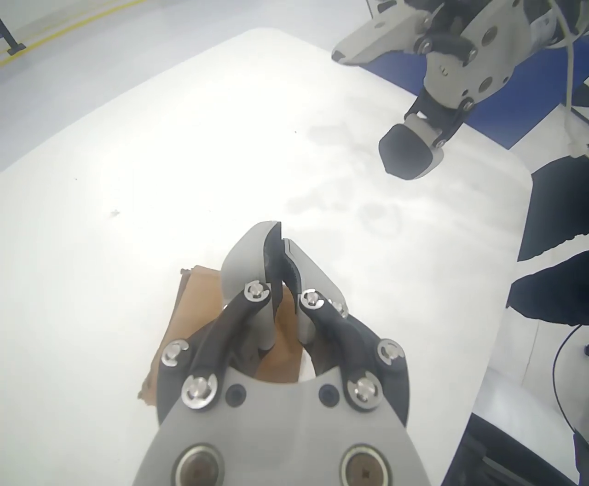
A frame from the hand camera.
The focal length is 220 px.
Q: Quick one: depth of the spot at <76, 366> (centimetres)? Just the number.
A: 18.2
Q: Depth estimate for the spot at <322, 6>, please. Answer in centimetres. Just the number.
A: 201.1
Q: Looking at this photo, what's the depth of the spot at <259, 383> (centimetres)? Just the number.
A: 6.0
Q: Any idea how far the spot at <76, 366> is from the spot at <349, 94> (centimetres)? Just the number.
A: 50.0
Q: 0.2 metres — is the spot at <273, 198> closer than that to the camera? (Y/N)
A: N.
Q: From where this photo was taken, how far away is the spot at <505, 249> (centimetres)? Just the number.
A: 26.6
